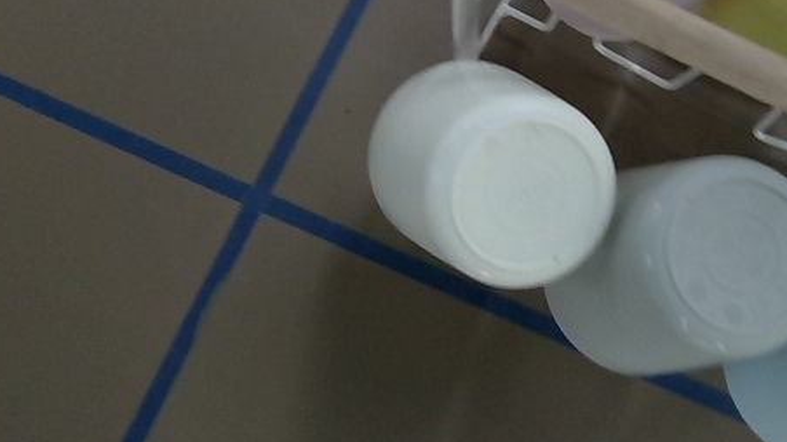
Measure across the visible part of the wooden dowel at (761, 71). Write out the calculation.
Physical size ~ 1.3 cm
Endpoints: (750, 94), (771, 52)
Apparent size = sqrt((771 - 750)**2 + (94 - 52)**2) = 47 px
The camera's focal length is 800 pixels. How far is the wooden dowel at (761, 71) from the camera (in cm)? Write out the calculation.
Depth = focal length * physical size / apparent size = 800 * 1.3 / 47 = 22.1 cm
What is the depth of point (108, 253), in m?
0.39
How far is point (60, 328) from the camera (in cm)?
37.8
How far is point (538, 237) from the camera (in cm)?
23.3
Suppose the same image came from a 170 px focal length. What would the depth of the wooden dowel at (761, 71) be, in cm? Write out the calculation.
Depth = focal length * physical size / apparent size = 170 * 1.3 / 47 = 4.7 cm
